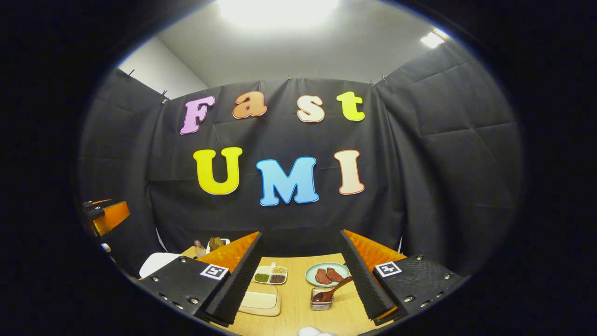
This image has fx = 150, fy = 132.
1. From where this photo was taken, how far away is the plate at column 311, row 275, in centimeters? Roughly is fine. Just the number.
52
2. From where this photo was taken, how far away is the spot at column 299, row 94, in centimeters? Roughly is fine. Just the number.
87
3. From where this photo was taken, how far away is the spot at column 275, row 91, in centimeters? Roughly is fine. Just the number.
86
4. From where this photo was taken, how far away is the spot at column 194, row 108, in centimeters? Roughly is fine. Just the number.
79
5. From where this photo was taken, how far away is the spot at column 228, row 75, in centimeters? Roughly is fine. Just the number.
179
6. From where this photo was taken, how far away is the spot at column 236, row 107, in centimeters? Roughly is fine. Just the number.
82
